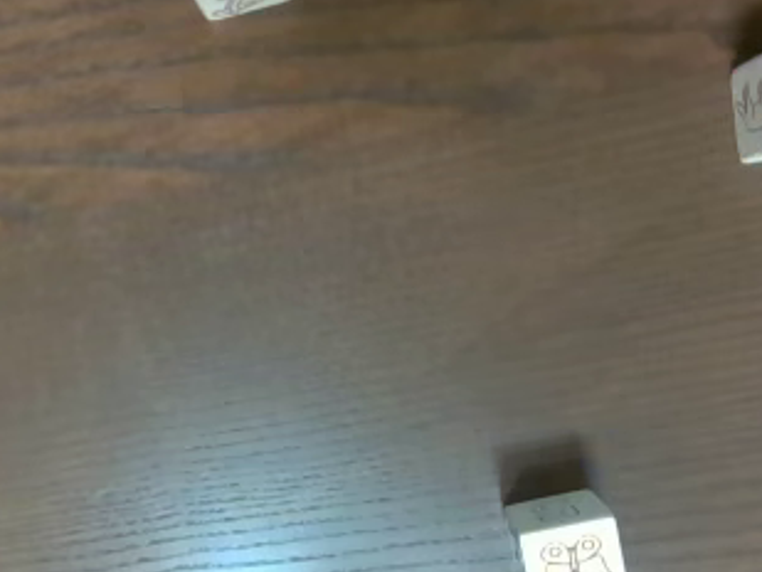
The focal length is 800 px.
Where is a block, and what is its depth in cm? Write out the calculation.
Location: (563, 523)
Edges: (524, 563), (621, 541)
Span in the image = √((621 - 524)² + (563 - 541)²) = 99 px
True span ≈ 3.0 cm
Distance from the camera = focal length × true span / span in the image = 800 × 3.0 / 99 = 24.2 cm
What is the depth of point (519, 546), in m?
0.26
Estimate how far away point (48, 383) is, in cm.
28.3
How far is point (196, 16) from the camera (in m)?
0.26
